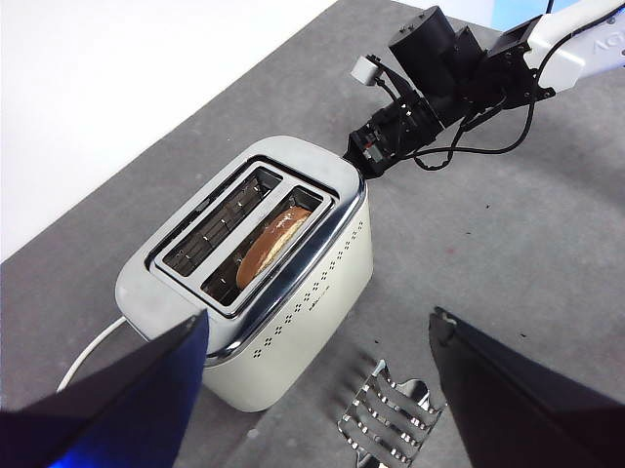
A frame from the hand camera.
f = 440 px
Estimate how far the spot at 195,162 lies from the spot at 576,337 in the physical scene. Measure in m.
0.606 m.
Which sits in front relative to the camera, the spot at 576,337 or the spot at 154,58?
The spot at 576,337.
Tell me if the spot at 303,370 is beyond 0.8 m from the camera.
No.
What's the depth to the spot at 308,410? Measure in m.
0.494 m.
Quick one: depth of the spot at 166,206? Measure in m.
0.703 m.
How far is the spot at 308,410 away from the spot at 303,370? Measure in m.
0.045 m.
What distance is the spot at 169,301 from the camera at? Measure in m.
0.390 m.
